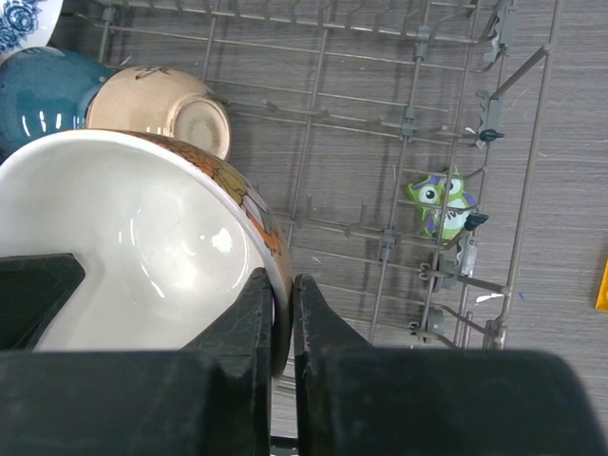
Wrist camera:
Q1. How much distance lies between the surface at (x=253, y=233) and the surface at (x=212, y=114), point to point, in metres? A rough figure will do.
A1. 0.23 m

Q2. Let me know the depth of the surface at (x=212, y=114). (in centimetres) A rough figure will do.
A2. 32 cm

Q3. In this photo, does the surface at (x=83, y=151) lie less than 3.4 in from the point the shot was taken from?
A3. no

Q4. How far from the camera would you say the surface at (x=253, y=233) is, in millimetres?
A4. 116 mm

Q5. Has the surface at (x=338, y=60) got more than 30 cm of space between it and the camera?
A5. yes

